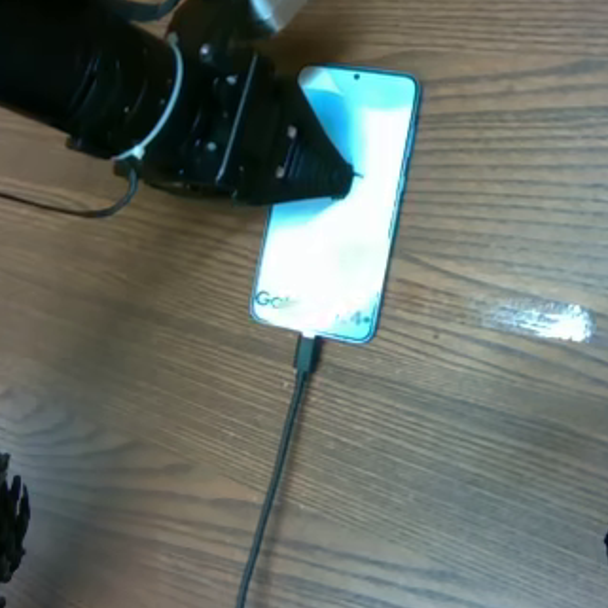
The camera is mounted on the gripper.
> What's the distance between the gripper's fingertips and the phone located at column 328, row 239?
Around 28.0cm
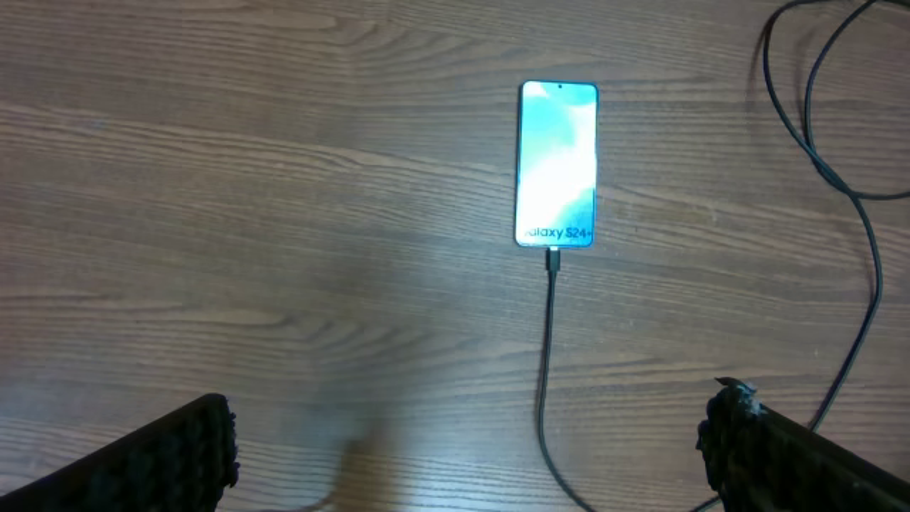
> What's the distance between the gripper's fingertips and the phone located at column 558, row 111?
Around 39.7cm
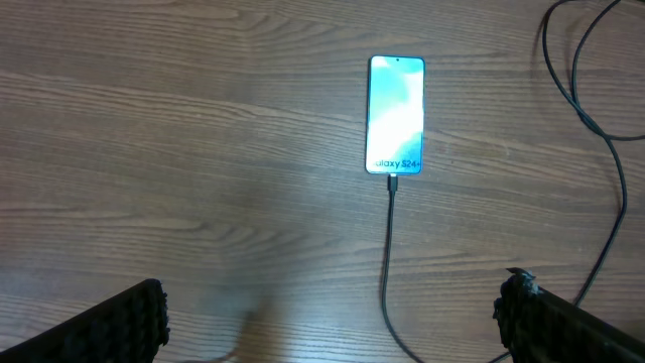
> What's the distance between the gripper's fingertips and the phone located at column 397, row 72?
Around 40.0cm
